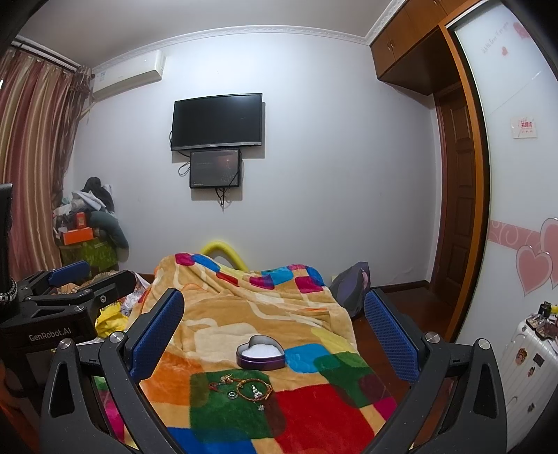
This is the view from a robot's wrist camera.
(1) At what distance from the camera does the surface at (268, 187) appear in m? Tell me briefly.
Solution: About 1.63 m.
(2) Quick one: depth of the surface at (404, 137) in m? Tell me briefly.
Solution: Approximately 1.57 m.
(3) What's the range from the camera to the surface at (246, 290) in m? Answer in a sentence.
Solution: It's about 0.89 m away.
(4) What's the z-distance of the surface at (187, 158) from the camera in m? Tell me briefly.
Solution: Looks like 1.57 m.
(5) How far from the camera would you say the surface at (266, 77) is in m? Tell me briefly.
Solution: 1.46 m or so.
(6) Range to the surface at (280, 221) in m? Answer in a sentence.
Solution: I'd estimate 1.68 m.
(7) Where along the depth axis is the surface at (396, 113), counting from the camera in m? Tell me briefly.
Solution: Roughly 1.53 m.
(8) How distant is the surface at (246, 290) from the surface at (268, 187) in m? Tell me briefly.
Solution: About 0.94 m, straight-line.
